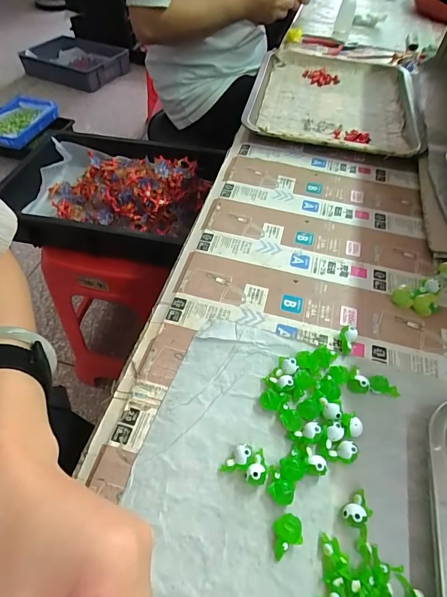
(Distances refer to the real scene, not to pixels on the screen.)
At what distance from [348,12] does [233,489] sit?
94.6 cm

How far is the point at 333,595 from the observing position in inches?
8.47

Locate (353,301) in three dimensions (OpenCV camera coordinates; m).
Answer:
(0.130, 0.003, 0.360)

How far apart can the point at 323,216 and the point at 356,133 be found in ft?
0.584

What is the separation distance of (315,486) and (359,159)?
423mm

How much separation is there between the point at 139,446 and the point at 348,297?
23.8 cm

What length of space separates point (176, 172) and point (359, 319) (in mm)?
566

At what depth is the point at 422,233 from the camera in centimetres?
42.4

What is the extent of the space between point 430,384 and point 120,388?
263 mm

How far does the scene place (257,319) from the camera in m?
0.343

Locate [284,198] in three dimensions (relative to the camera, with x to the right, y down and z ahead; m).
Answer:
(0.076, -0.125, 0.454)

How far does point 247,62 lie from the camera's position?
959 millimetres

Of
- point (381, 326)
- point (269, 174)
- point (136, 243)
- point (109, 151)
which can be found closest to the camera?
point (381, 326)

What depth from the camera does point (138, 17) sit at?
31.15 inches

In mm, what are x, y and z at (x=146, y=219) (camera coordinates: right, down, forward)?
(-161, -165, 761)

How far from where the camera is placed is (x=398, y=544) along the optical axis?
0.782 ft

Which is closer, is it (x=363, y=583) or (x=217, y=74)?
(x=363, y=583)

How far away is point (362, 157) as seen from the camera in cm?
49.7

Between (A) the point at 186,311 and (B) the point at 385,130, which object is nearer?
(A) the point at 186,311

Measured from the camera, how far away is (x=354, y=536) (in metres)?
0.241

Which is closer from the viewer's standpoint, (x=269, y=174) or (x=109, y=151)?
(x=269, y=174)

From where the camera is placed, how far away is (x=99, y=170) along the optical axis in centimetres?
79.8

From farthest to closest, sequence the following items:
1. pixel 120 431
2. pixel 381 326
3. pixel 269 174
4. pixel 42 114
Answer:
pixel 42 114 → pixel 269 174 → pixel 381 326 → pixel 120 431
